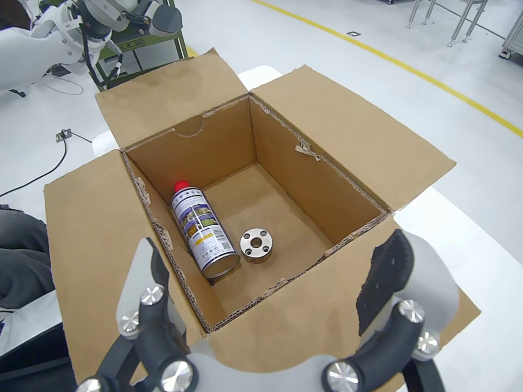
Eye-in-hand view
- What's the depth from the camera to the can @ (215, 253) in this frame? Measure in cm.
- 32.8 centimetres
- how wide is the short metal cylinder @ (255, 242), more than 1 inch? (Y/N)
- Y
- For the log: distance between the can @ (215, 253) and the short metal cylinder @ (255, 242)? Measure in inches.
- 3.3 inches
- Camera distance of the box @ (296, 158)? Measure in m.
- 0.349 metres
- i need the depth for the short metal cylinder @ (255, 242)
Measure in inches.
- 15.4 inches
